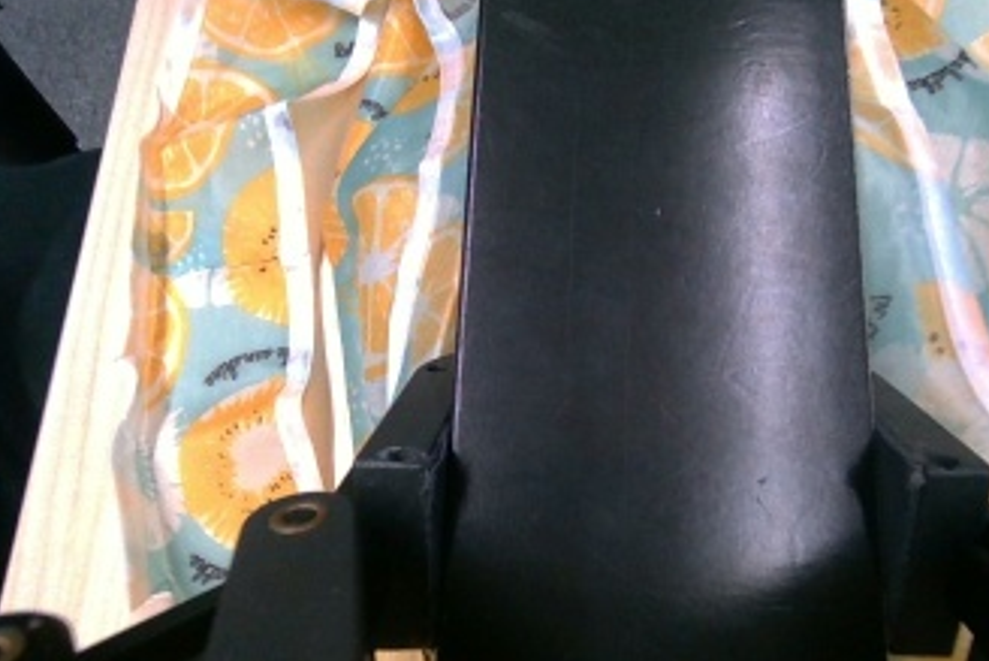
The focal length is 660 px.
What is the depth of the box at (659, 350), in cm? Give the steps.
Real size ≈ 5.0 cm
Opposite edges: (462, 350), (863, 350)
Apparent size = 863 - 462 = 401 px
Distance = focal length × real size / apparent size = 660 × 5.0 / 401 = 8.2 cm
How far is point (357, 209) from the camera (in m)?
0.197
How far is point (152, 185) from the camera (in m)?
0.201
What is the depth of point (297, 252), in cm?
19.3
